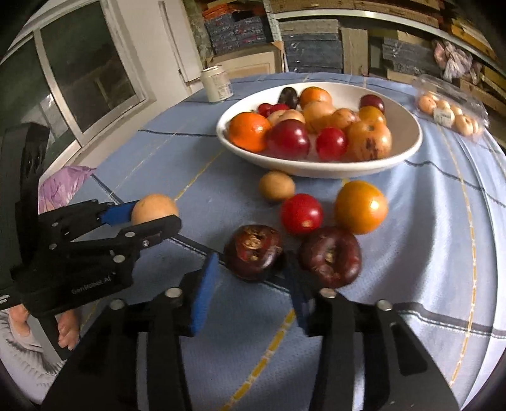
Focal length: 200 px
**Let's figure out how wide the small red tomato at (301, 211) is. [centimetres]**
The small red tomato at (301, 211): about 2.8cm.

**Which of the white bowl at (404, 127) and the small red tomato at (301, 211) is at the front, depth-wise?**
Looks like the small red tomato.

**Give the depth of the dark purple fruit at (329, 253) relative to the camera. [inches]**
I'd estimate 4.1in.

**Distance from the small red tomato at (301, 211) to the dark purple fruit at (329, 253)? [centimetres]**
Approximately 3.3cm.

